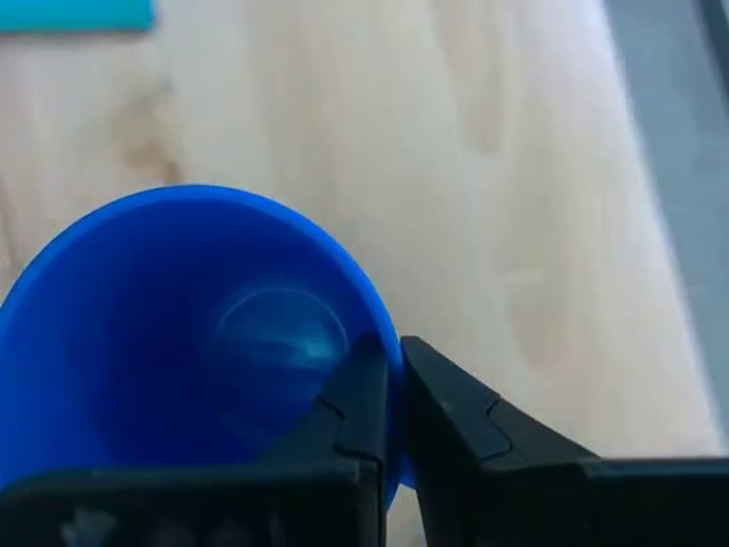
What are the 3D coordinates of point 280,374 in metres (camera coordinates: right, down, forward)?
(-0.027, 0.032, 0.154)

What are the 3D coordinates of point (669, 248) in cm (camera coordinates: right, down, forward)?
(13.3, -1.1, 21.7)

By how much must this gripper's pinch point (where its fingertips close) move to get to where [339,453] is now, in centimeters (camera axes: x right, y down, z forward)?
(-1.1, 0.4, -5.0)

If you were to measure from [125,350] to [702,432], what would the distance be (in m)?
0.224

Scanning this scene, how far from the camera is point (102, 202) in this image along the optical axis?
333 millimetres

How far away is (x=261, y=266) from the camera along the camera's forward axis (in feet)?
0.462

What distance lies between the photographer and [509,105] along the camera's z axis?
21.8 centimetres

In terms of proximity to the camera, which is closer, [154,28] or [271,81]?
[271,81]

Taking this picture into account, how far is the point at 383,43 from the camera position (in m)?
0.214

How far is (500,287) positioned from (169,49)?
11.64 inches

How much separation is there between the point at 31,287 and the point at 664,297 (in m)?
0.229

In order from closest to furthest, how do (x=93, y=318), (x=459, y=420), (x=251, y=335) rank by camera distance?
(x=459, y=420) → (x=93, y=318) → (x=251, y=335)

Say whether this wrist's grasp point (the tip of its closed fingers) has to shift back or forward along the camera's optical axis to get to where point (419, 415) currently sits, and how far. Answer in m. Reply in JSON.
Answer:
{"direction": "back", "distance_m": 0.022}

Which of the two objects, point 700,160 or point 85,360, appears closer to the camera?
point 85,360

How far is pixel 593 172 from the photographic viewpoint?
0.219m

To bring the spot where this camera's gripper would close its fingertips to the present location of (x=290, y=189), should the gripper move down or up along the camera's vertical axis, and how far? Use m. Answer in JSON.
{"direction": "up", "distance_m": 0.053}

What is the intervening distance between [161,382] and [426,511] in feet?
0.292

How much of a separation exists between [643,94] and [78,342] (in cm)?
143.6

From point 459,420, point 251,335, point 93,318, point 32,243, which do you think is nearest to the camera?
point 459,420

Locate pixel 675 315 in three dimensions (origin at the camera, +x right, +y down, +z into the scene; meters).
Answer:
(0.134, 0.018, 0.213)

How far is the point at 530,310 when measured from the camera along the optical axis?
0.211 meters

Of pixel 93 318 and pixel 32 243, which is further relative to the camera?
pixel 32 243

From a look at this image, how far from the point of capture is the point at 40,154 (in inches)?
13.03

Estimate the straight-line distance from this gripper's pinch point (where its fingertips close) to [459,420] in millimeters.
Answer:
40

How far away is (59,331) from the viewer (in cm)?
10.8

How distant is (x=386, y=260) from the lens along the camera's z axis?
205 mm

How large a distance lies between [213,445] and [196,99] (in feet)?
0.924
